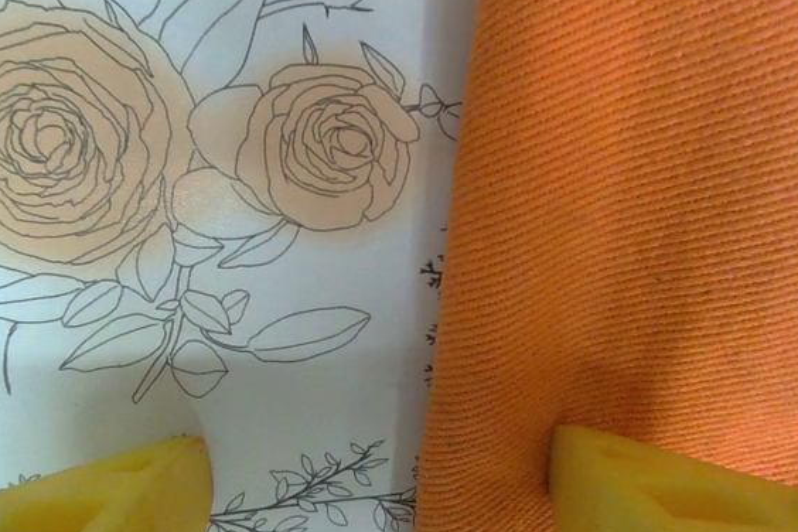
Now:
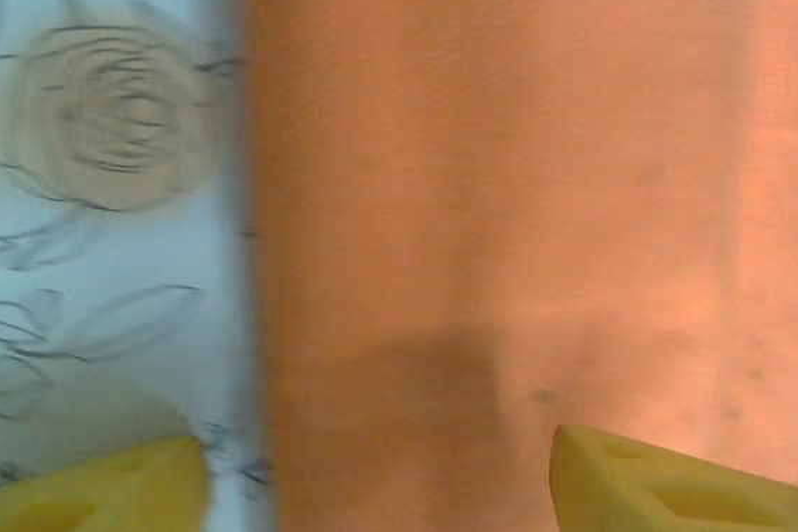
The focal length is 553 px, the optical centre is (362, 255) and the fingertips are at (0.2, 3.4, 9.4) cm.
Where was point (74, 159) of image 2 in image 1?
[285, 178]
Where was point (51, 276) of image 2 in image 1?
[247, 279]
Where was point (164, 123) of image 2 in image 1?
[366, 155]
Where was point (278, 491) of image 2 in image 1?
[415, 522]
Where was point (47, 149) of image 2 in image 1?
[265, 167]
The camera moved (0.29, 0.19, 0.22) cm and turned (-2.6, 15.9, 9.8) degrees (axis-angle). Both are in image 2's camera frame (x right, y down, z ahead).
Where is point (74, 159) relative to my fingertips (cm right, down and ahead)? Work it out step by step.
In image 1: (285, 178)
Lens distortion: small, but there's too little parallax to triangulate reliably
Depth by eye: about 7.7 cm
Right of the camera = (x - centre x) * depth / focal length = (74 - 362) * 7.7 / 553 = -4.0 cm
Down from the camera = (y - centre y) * depth / focal length = (159 - 255) * 7.7 / 553 = -1.3 cm
Offset = (right, down, depth) - fingertips = (-4.0, -1.3, 7.7) - (0.2, 3.4, 9.4) = (-4.2, -4.7, -1.7) cm
Between the fingers? no
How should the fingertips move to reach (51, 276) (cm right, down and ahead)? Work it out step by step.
In image 1: (247, 279)
Lens distortion: small, but there's too little parallax to triangulate reliably
Depth by eye: about 7.9 cm
Right of the camera = (x - centre x) * depth / focal length = (51 - 362) * 7.9 / 553 = -4.4 cm
Down from the camera = (y - centre y) * depth / focal length = (276 - 255) * 7.9 / 553 = 0.3 cm
Offset = (right, down, depth) - fingertips = (-4.4, 0.3, 7.9) - (0.2, 3.4, 9.4) = (-4.6, -3.1, -1.5) cm
Between the fingers? no
